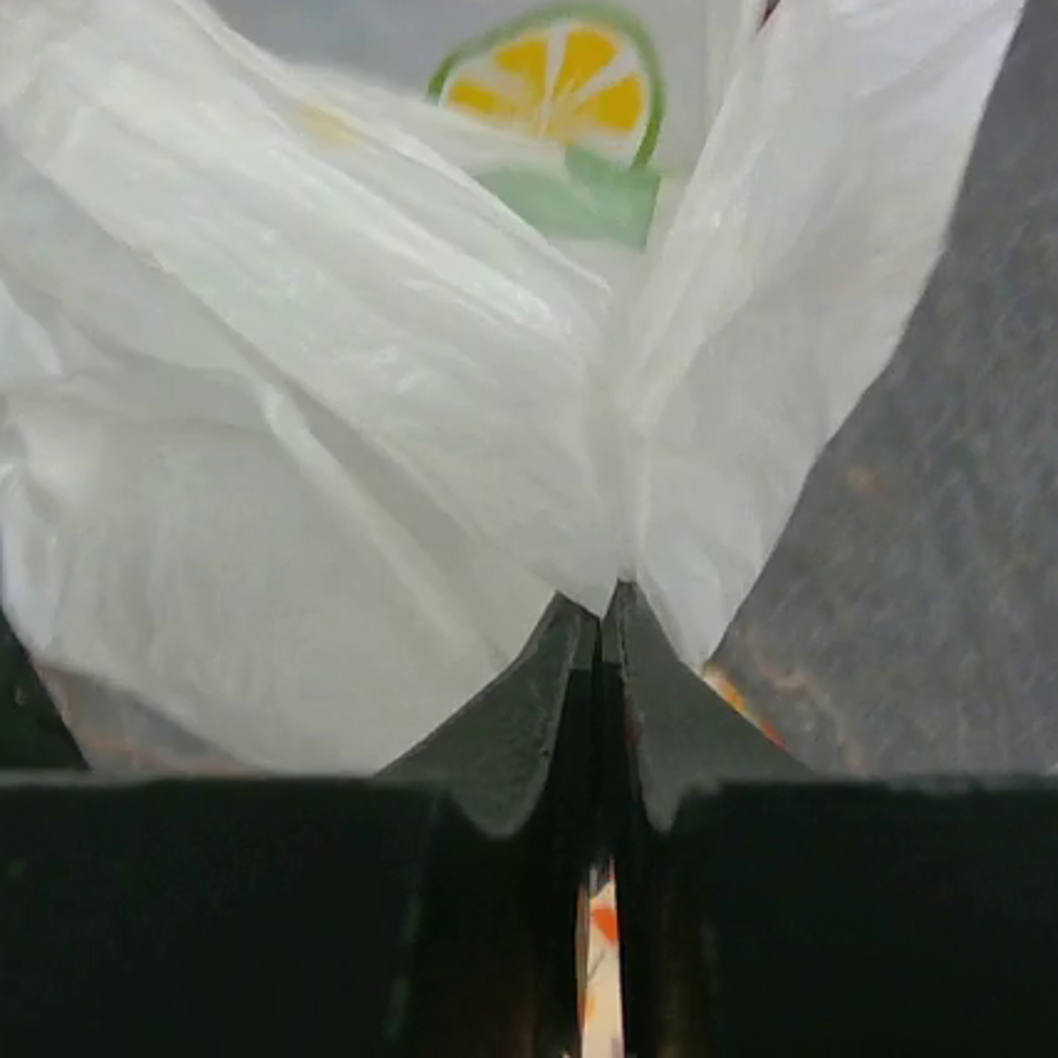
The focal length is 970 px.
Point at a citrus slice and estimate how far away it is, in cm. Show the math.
Pixel: (571, 73)
Edge pixels: (475, 41), (662, 98)
Apparent span = sqrt((662 - 475)^2 + (98 - 41)^2) = 195 px
True span: about 7.6 cm
Depth = focal length * true span / apparent span = 970 * 7.6 / 195 = 37.8 cm
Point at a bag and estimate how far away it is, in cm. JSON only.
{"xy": [296, 407], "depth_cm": 31.4}
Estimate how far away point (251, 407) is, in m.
0.316
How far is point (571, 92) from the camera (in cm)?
37.3
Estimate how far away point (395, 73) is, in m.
0.350
